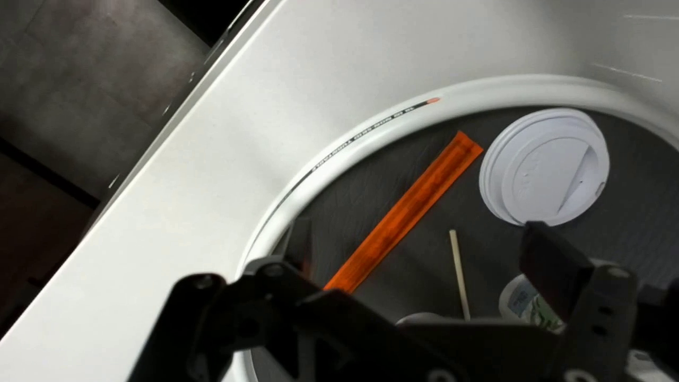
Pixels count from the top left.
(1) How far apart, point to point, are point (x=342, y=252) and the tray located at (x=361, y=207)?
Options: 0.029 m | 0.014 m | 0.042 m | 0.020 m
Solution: 0.042 m
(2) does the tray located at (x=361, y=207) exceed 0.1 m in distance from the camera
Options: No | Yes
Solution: Yes
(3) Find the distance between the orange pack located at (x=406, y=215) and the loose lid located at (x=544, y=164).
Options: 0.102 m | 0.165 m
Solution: 0.102 m
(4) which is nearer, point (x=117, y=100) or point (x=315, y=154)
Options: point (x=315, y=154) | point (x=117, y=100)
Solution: point (x=315, y=154)
